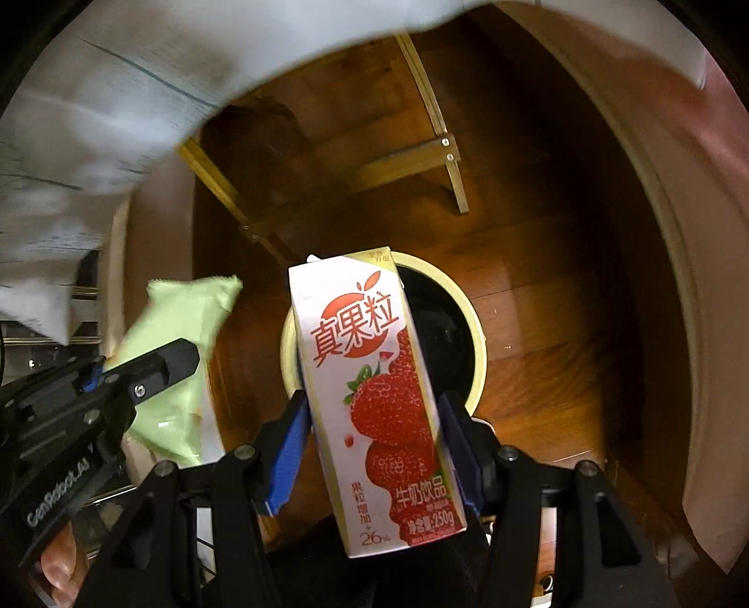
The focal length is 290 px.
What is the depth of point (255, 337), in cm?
66.2
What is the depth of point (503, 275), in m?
0.481
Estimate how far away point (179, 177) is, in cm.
62.7
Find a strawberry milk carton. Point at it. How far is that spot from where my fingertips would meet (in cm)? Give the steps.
Where the fingertips would meet: at (377, 400), depth ≈ 12.9 cm
Strawberry milk carton: at (393, 492), depth ≈ 9.4 cm
Ahead = object depth - fingertip depth = 9.4 - 12.9 = -3.5 cm
Right of the fingertips ≈ 0.6 cm
Down from the fingertips ≈ 2.8 cm
Straight-line distance = √(ahead² + right² + down²) = √((-3.5)² + 0.6² + 2.8²) = 4.5 cm
